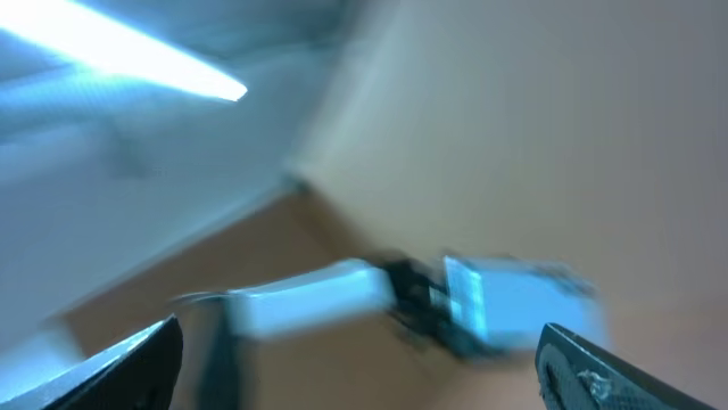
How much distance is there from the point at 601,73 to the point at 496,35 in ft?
0.558

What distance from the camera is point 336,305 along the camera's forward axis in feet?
1.501

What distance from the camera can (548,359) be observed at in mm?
90

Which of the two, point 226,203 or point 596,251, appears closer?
point 596,251

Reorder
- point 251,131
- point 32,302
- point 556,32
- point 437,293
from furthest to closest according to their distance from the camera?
point 251,131
point 32,302
point 556,32
point 437,293

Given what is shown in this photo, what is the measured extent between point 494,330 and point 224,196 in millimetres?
1908

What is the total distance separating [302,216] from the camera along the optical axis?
3.426 feet

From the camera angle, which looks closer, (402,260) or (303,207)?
(402,260)

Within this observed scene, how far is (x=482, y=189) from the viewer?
0.754m

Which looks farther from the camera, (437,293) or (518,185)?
(518,185)

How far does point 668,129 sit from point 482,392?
575mm

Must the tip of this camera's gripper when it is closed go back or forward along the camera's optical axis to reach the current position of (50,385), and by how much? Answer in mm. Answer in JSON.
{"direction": "back", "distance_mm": 33}

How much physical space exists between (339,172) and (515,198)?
52.1 centimetres

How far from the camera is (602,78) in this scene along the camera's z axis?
53.1cm

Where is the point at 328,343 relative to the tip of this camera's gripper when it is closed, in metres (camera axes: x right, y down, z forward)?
(-0.068, 0.261, 0.688)

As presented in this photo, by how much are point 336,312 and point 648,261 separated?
52.8 centimetres

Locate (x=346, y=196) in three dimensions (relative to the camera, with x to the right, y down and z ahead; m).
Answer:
(-0.042, -0.022, 1.107)

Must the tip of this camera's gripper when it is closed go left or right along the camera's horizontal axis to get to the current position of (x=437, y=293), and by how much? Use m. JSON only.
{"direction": "right", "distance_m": 0.091}

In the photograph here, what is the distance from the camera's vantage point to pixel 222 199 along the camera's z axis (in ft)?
6.651

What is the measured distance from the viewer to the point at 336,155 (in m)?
1.058

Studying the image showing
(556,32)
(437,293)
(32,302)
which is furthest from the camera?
(32,302)

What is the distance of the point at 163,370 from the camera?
0.086 meters

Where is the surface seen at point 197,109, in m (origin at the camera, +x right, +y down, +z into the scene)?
(-0.954, -0.549, 2.149)

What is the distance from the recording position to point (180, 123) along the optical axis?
209.4 centimetres

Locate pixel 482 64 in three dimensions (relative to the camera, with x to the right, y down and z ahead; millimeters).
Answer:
(214, -243, 641)

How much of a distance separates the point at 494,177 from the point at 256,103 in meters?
1.905

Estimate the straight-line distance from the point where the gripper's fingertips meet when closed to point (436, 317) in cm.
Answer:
36.4
